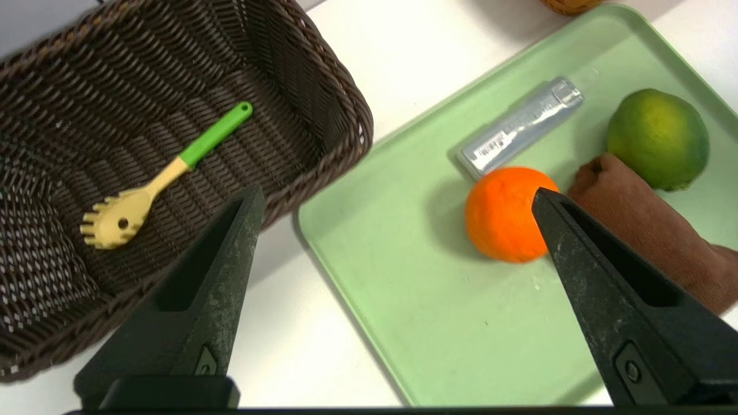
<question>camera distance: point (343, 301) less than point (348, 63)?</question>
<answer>yep</answer>
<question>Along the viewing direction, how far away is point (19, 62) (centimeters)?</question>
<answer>25.3 cm</answer>
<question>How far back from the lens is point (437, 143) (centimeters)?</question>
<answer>34.8 cm</answer>
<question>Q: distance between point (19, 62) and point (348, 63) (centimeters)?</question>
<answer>25.5 cm</answer>
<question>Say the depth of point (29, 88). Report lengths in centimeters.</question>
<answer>26.5 cm</answer>
